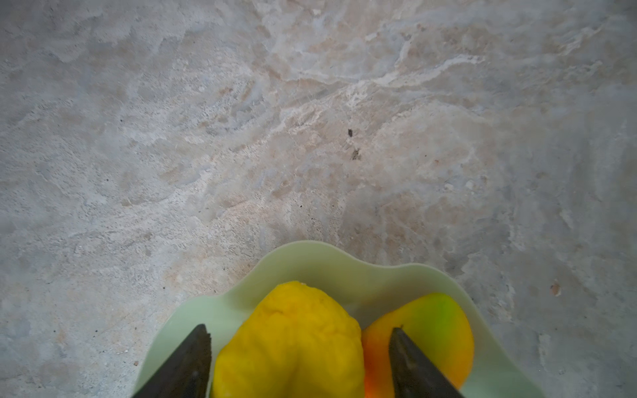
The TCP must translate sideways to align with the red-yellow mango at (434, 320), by 5.7 cm to the right.
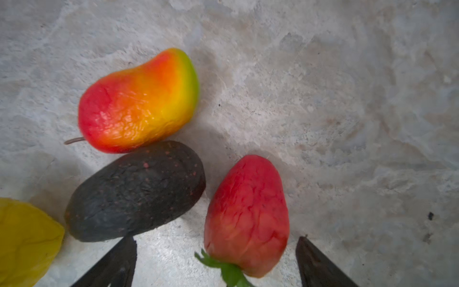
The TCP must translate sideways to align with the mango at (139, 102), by 5.2 cm to the left.
